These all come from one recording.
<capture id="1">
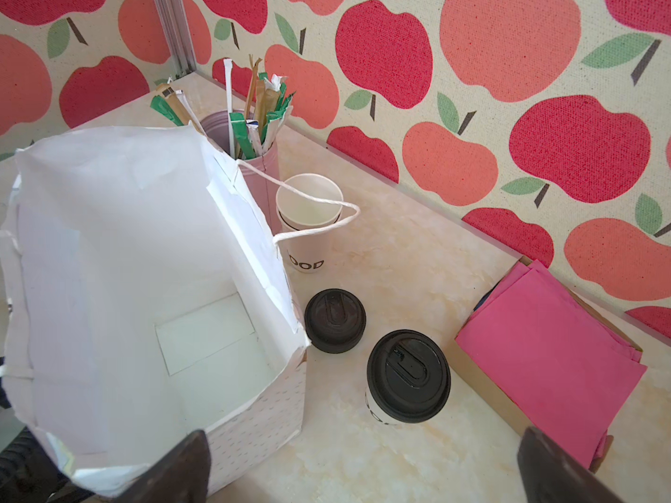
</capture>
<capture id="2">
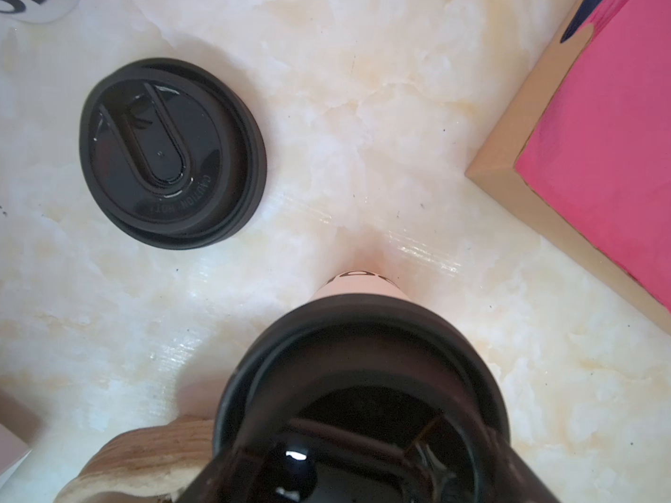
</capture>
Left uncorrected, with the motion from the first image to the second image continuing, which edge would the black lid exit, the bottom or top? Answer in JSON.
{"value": "top"}
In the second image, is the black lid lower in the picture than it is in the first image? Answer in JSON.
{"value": "no"}
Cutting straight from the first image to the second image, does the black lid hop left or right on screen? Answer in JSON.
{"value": "left"}
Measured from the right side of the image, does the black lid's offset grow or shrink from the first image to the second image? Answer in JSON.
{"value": "grow"}
